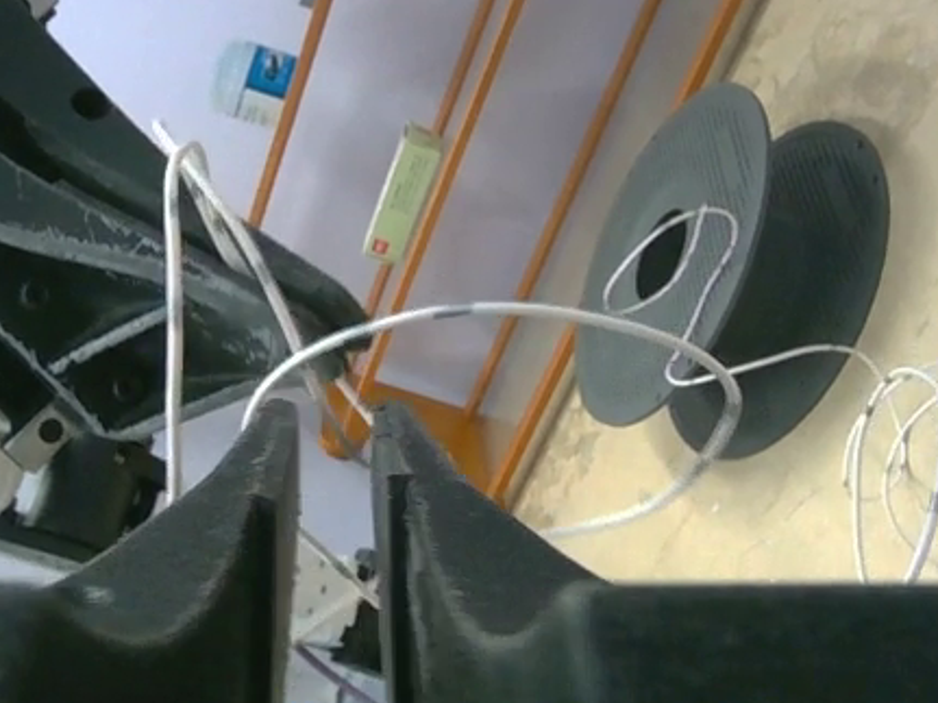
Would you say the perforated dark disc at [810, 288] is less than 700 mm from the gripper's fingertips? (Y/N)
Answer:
Y
